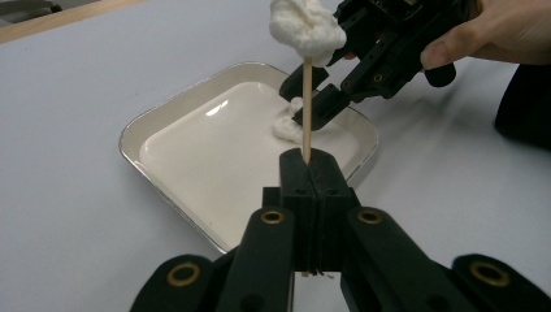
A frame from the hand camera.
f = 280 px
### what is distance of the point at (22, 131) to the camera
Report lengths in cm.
It's 22.0 centimetres away.

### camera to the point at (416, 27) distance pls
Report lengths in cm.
Maybe 17.5 centimetres.

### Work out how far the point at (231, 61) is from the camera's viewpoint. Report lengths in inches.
Approximately 11.8 inches.

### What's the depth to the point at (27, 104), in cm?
It's 24.1 centimetres away.

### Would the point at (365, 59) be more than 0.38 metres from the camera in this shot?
No.

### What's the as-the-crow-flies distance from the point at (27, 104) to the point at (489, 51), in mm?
Best guess: 365 millimetres.

